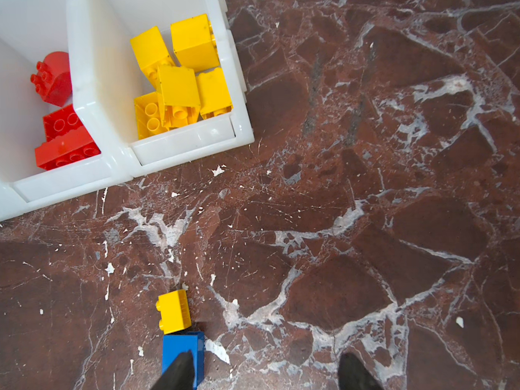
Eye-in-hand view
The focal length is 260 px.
1. Starting a slow upward pan at the bottom of the picture, which would a viewer see before the other: the yellow brick at (148, 45) or the blue lego at (181, 341)?
the blue lego
2. Turning the photo upside down by flipping it top to bottom, on which side would the yellow brick at (148, 45) appear, left or right?
left
3. Which answer, right or left, is the true side of the gripper where the yellow lego at (171, 302) sits in the camera view?
left
